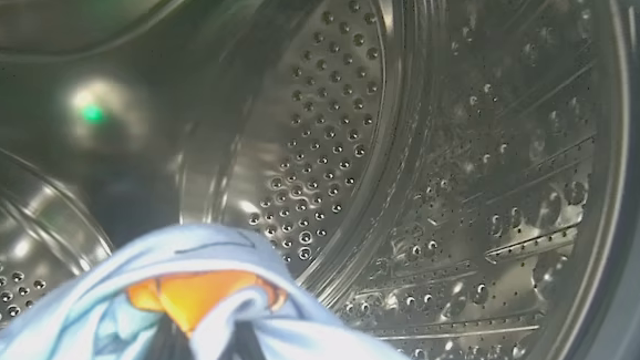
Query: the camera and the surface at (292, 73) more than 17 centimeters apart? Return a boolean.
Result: true
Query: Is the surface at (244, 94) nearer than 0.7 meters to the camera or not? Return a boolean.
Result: true
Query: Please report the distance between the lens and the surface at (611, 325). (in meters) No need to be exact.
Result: approx. 0.19 meters
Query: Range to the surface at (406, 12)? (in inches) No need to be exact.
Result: approx. 15 inches
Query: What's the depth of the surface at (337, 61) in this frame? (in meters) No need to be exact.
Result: approx. 0.39 meters
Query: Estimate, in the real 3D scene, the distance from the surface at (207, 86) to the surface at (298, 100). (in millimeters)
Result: approx. 68 millimeters
